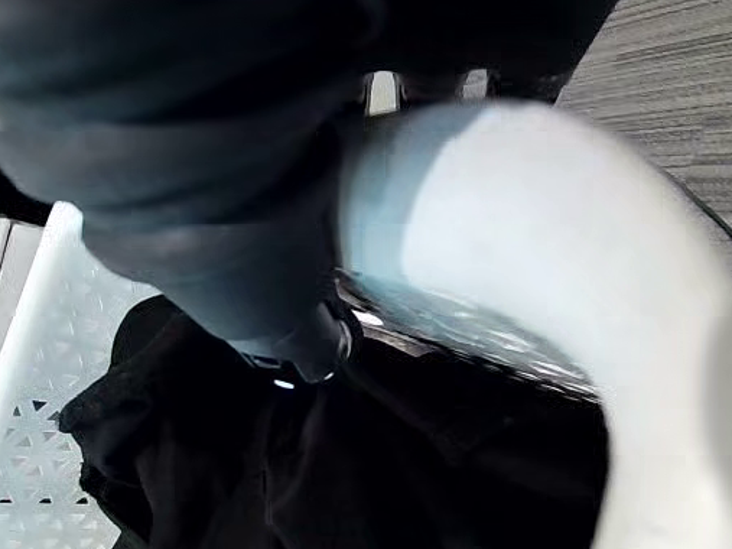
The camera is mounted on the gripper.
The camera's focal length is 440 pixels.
Determine whether the surface at 33,353 or the surface at 257,344 is closer to the camera.
Answer:
the surface at 257,344
Distance of the surface at 285,325 from the lens in centimeters?
Answer:
6.2 cm
Is it the case that the surface at 160,359 is closer to the camera than the surface at 57,481?
Answer:
yes
